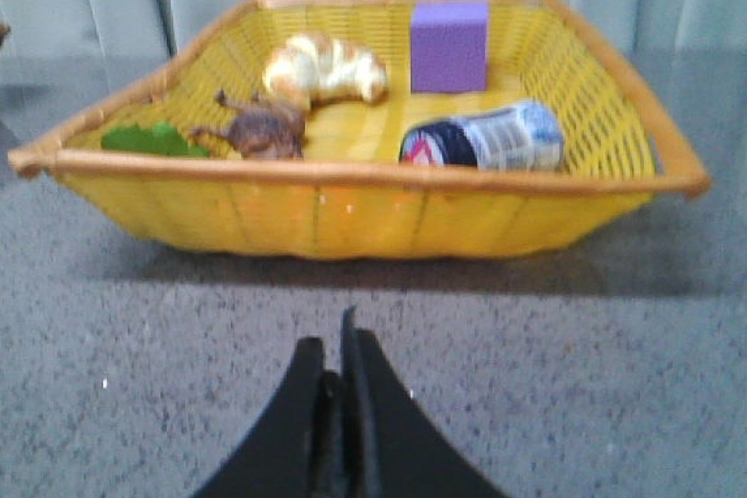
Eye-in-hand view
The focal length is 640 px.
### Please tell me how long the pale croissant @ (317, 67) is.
9.6 cm, roughly.

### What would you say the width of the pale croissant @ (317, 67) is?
Maybe 5.4 cm.

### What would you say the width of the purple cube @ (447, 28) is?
Probably around 5.8 cm.

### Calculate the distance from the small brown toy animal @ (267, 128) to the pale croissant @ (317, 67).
13.2 cm or so.

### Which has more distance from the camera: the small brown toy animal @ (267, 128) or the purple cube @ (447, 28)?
The purple cube lies farther out.

